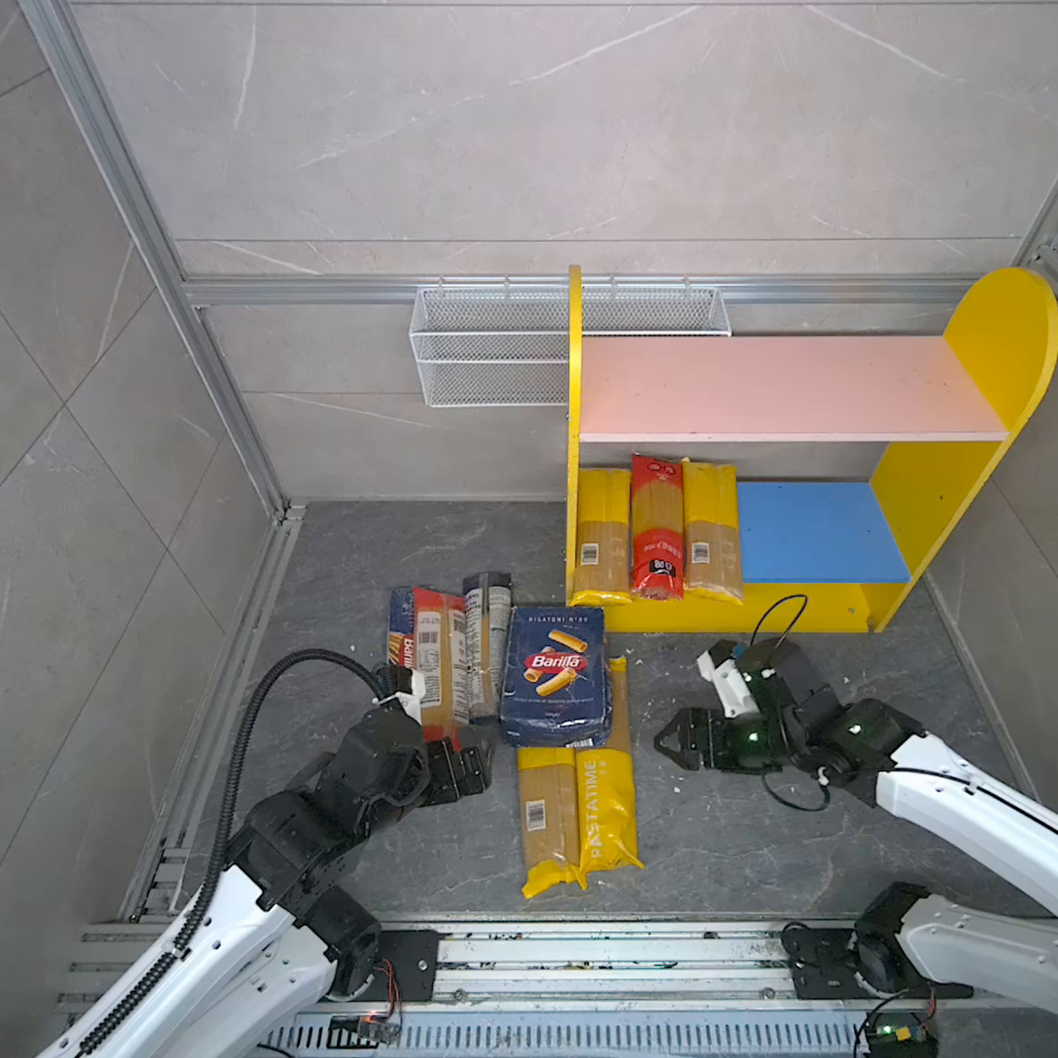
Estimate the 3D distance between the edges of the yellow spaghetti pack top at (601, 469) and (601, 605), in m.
0.25
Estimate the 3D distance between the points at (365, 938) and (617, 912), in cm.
30.3
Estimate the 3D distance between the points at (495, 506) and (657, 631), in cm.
39.2
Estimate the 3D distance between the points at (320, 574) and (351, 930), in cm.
62.0
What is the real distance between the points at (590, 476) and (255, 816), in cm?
67.5
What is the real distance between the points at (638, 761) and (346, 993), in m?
0.44
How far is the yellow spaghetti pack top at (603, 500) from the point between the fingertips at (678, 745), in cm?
38.4
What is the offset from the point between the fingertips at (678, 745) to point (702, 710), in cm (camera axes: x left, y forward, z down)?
-1.1, -8.5, -6.3
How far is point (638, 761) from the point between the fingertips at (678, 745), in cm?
12.9
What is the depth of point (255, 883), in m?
0.49
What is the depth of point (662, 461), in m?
1.05
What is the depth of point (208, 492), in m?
1.02
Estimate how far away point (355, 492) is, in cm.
125.5
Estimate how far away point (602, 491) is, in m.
1.01
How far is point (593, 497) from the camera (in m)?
1.00
